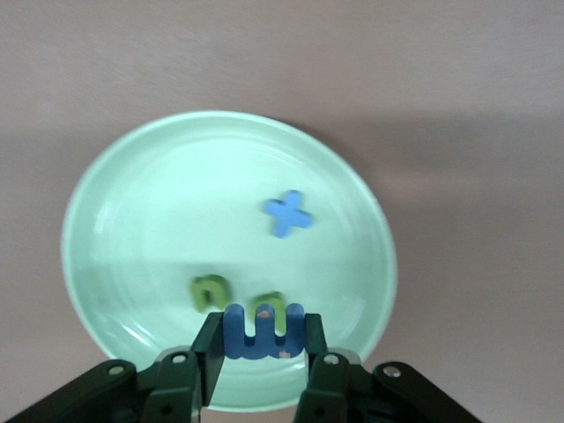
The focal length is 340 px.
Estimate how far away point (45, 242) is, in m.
0.234
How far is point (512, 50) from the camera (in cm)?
18.6
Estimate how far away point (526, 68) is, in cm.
18.8
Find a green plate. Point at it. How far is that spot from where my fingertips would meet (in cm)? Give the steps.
Where the fingertips would meet: at (263, 344), depth ≈ 16.4 cm
Green plate: at (165, 211), depth ≈ 21.9 cm
Forward = object depth - fingertip depth = 21.9 - 16.4 = 5.5 cm
Right of the fingertips ≈ -6.6 cm
Down from the fingertips ≈ -6.4 cm
Straight-line distance = sqrt(forward^2 + right^2 + down^2) = sqrt(5.5^2 + (-6.6)^2 + (-6.4)^2) = 10.7 cm
